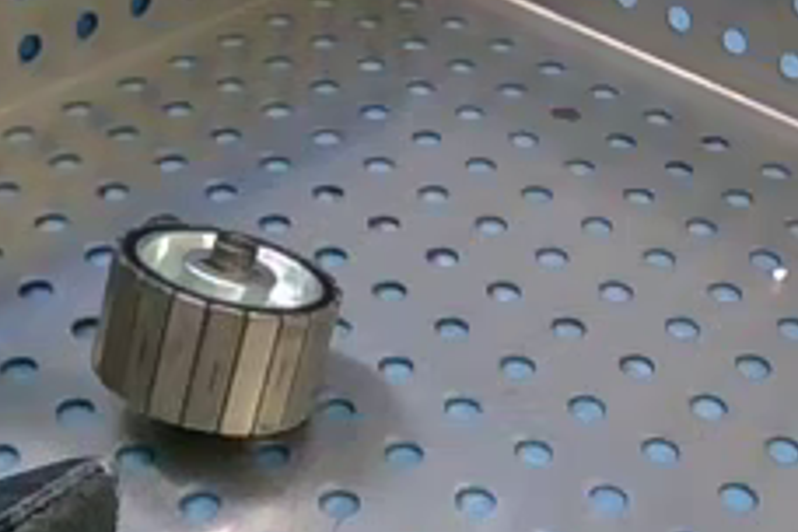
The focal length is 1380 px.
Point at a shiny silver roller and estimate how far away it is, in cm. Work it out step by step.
Location: (211, 341)
Endpoints: (105, 304), (322, 358)
Size in the image = √((322 − 105)² + (358 − 304)²) = 224 px
Real size ≈ 3.4 cm
Depth = focal length × real size ÷ size in the image = 1380 × 3.4 ÷ 224 = 20.9 cm
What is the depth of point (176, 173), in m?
0.278
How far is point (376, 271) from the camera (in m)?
0.260
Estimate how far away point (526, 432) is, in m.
0.232
